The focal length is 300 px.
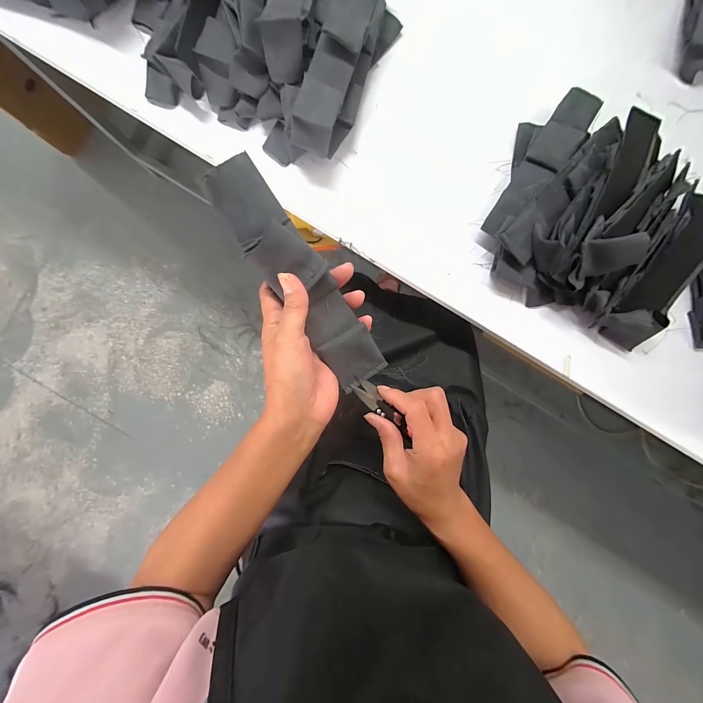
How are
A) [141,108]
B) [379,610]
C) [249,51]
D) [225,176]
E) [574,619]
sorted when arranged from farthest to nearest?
[574,619] → [141,108] → [249,51] → [225,176] → [379,610]

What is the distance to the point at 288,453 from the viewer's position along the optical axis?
227 millimetres

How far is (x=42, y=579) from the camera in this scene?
131.5 cm

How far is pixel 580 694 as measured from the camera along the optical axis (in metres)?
0.223

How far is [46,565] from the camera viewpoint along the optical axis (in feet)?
4.217

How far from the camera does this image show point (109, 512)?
1.209 m

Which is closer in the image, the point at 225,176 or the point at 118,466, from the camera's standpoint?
the point at 225,176

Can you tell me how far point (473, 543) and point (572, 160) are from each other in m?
0.429

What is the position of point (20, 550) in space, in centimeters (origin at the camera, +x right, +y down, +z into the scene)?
(-139.5, 83.9, 125.2)

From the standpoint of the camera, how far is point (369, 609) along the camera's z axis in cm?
19.1

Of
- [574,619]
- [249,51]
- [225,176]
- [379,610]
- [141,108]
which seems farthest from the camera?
[574,619]

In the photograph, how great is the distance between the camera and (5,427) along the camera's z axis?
1.260 meters

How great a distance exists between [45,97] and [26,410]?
1.153m

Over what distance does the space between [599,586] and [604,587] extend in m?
0.017

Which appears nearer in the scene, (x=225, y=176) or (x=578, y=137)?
(x=225, y=176)

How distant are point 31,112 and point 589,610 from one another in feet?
8.780

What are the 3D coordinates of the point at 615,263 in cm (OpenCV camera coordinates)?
(28.0, -9.4, 31.6)

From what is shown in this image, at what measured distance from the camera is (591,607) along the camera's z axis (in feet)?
3.879

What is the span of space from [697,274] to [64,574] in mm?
2195

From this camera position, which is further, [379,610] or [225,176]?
[225,176]

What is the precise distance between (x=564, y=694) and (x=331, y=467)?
25.8 centimetres

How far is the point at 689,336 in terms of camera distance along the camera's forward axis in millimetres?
390

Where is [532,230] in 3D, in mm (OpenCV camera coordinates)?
(209, -139, 342)
